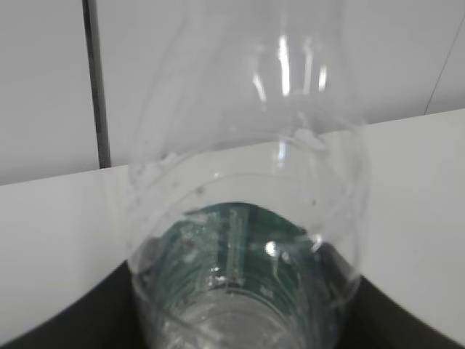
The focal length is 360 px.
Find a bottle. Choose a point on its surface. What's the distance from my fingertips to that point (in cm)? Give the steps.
Where the fingertips would meet: at (239, 256), depth ≈ 12.0 cm
Bottle: at (249, 163), depth ≈ 31.2 cm
Ahead = object depth - fingertip depth = 31.2 - 12.0 = 19.2 cm
Right of the fingertips ≈ 1.3 cm
Down from the fingertips ≈ -3.1 cm
Straight-line distance = √(ahead² + right² + down²) = √(19.2² + 1.3² + (-3.1)²) = 19.5 cm
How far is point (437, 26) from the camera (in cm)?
39.3
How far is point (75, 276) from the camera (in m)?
0.193
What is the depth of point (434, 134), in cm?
40.4
